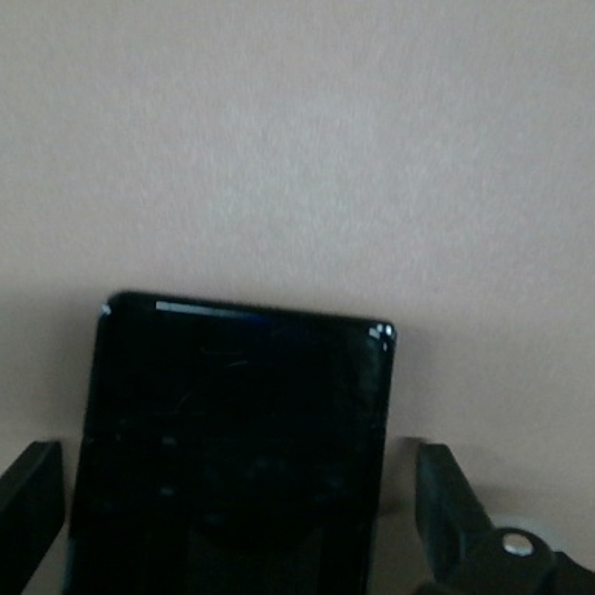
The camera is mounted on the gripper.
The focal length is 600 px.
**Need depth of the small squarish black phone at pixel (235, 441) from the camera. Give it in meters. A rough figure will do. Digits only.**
0.14

